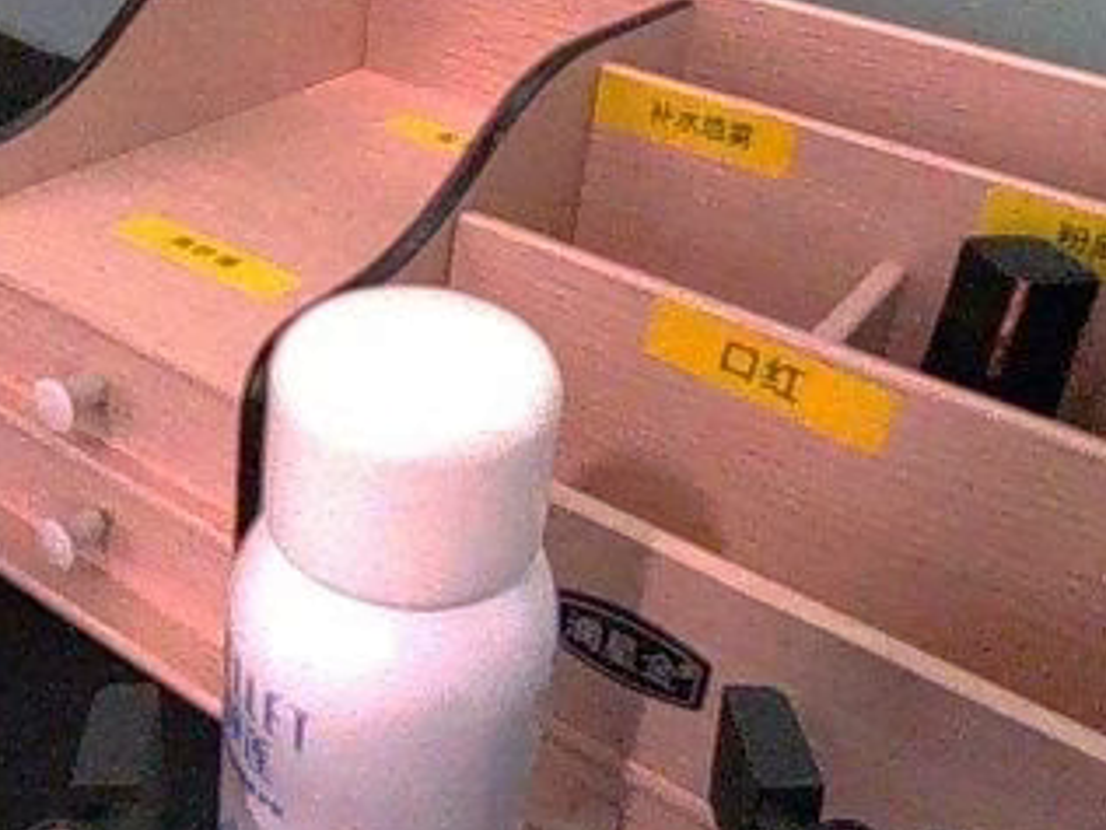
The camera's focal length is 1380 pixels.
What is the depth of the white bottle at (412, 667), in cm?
17.8
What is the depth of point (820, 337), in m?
0.274
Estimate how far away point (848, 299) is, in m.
0.290
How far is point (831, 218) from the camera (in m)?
0.312
